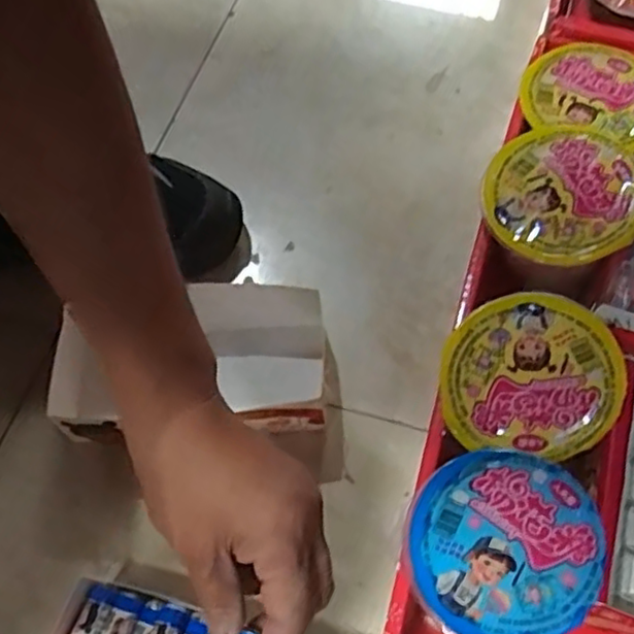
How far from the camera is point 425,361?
0.50 meters

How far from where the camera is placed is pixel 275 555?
0.961 feet

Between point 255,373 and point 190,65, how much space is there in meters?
0.32

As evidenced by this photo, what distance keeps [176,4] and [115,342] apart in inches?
19.83

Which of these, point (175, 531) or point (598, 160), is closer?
point (175, 531)

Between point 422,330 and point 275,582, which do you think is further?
point 422,330

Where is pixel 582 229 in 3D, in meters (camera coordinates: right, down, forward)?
(0.152, -0.049, 0.394)

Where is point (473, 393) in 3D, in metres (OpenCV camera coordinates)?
(0.083, 0.041, 0.359)

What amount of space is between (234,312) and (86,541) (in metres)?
0.18

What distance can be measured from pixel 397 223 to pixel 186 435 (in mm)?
304

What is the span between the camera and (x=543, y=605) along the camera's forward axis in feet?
0.97

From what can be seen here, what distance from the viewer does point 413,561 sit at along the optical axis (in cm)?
31.6

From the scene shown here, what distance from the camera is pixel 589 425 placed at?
0.34 m

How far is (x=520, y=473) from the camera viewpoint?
332mm

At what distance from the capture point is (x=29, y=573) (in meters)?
0.43

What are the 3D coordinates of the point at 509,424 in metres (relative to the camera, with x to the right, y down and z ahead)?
(0.099, 0.055, 0.347)

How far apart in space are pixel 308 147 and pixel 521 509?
1.258 ft

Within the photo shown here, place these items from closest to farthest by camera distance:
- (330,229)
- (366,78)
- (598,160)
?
(598,160)
(330,229)
(366,78)

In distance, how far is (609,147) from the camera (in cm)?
41.6

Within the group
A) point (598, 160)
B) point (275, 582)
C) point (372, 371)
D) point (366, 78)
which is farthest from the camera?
point (366, 78)

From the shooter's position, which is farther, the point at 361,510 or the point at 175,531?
the point at 361,510

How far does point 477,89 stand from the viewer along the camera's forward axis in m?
0.62

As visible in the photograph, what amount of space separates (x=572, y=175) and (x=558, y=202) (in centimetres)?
2.1
